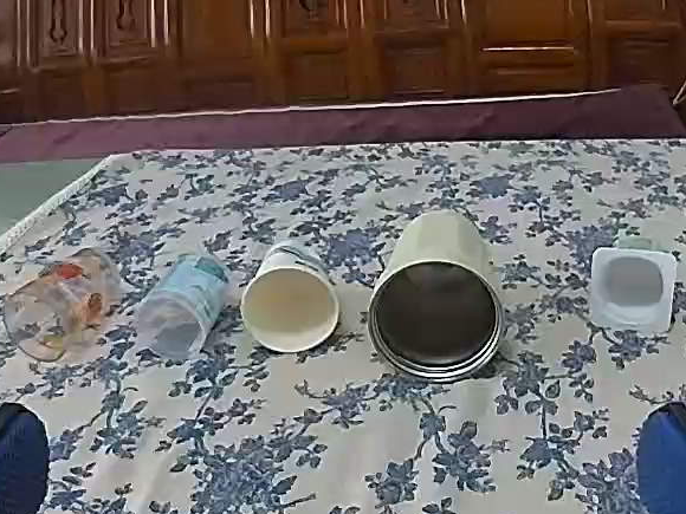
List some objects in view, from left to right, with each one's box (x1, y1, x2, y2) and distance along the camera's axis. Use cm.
- clear plastic cup: [6, 249, 121, 362], 56.1 cm
- clear plastic cup: [135, 254, 228, 362], 55.9 cm
- white paper cup: [240, 241, 339, 352], 53.8 cm
- white paper cup: [368, 210, 504, 382], 49.1 cm

